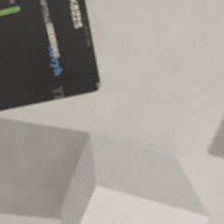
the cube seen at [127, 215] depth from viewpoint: 121 mm
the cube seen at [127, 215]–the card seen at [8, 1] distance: 87 mm
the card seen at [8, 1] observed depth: 128 mm
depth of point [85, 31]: 136 mm
